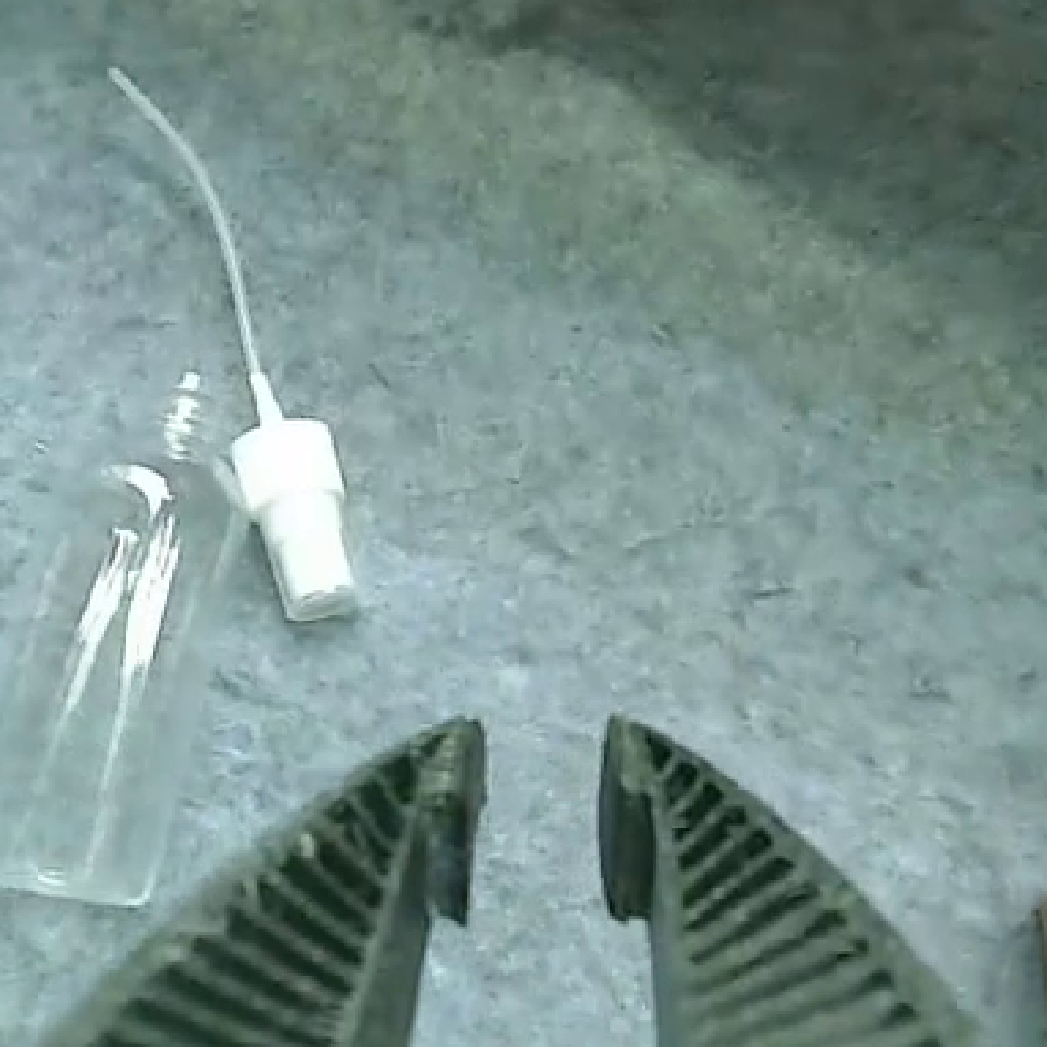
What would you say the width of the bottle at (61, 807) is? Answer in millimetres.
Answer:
Looks like 42 millimetres.
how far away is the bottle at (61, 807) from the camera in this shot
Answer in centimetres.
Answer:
Around 26.7 centimetres.
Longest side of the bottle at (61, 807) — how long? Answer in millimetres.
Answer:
around 122 millimetres
